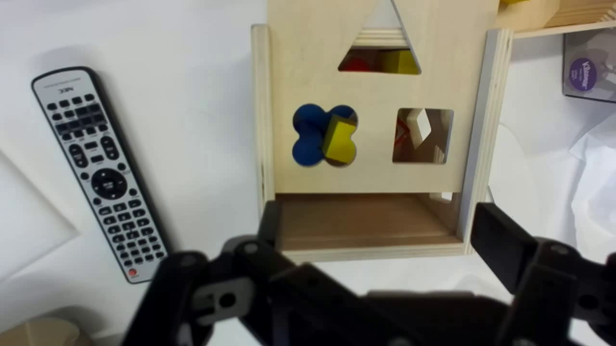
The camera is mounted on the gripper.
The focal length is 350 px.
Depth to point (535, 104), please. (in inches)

~13.9 inches.

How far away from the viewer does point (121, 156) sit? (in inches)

~12.1 inches.

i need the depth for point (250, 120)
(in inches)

~12.9 inches.

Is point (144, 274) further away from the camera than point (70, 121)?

Yes.

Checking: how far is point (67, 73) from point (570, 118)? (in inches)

~18.4 inches.

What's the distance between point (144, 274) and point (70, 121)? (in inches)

~6.1 inches.

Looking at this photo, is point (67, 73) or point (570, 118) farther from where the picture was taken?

Point (570, 118).

